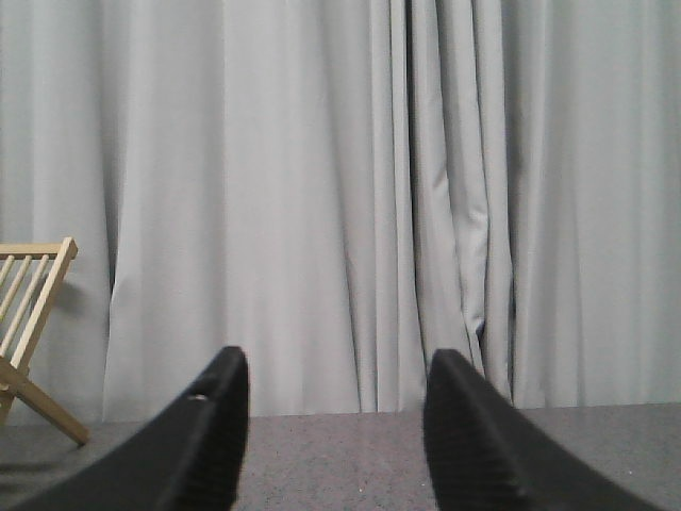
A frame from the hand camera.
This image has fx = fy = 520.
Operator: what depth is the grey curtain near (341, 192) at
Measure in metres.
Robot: about 0.775 meters
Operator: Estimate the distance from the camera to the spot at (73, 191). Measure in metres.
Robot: about 0.725 meters
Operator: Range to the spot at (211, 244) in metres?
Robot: about 0.769 meters
